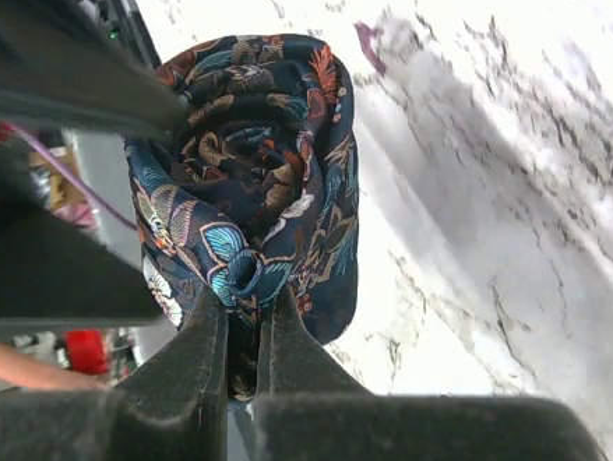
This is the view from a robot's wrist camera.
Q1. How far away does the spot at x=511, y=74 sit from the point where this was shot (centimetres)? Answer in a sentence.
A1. The distance between the lens and the spot at x=511, y=74 is 16.4 centimeters.

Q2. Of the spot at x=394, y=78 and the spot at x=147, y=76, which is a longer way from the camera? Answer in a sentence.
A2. Between the spot at x=394, y=78 and the spot at x=147, y=76, the more distant from the lens is the spot at x=394, y=78.

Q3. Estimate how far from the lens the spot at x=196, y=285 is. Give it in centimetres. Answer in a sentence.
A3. The distance from the camera to the spot at x=196, y=285 comes out to 12.9 centimeters.

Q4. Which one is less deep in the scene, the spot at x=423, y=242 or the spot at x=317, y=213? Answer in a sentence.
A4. Of the spot at x=423, y=242 and the spot at x=317, y=213, the shallower in depth is the spot at x=317, y=213.

